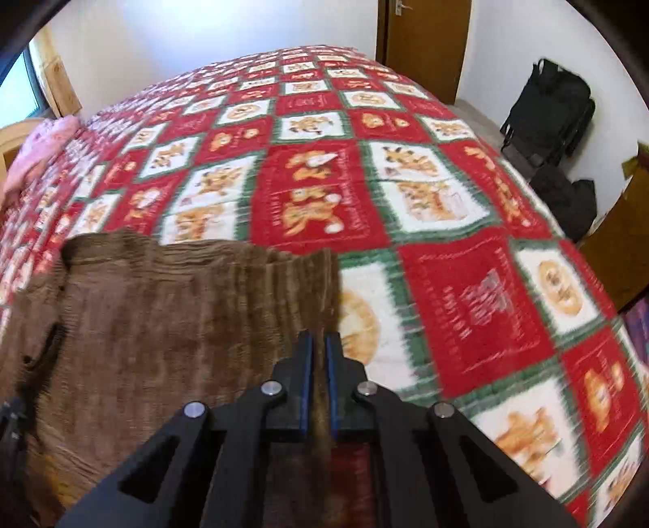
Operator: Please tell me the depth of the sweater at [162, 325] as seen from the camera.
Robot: approximately 12.8 centimeters
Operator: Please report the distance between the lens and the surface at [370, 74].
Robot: approximately 40.5 centimeters
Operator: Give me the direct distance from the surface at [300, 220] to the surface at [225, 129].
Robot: approximately 21.9 centimeters
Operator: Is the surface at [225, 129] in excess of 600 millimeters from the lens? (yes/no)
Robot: no
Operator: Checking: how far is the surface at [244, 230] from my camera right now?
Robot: approximately 17.7 centimeters
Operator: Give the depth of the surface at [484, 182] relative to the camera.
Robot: approximately 17.7 centimeters
